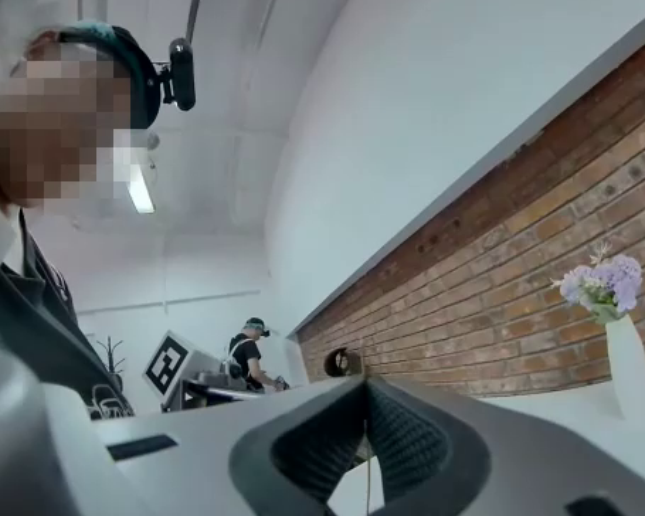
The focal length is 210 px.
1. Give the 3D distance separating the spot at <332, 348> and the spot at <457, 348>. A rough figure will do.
1.3 metres.
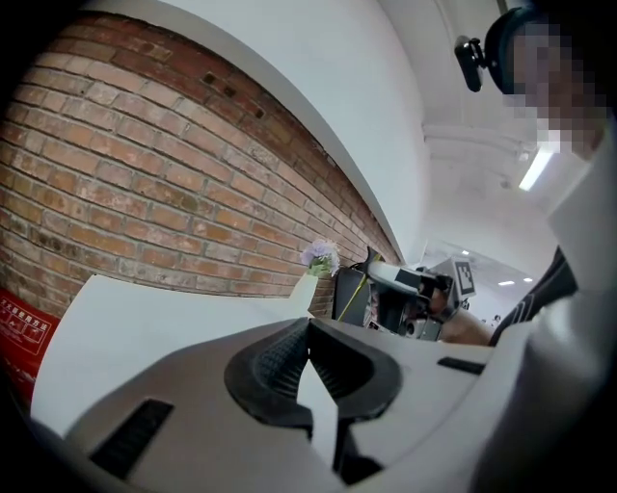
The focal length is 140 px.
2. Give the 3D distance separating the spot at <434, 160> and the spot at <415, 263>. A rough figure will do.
1.8 metres.
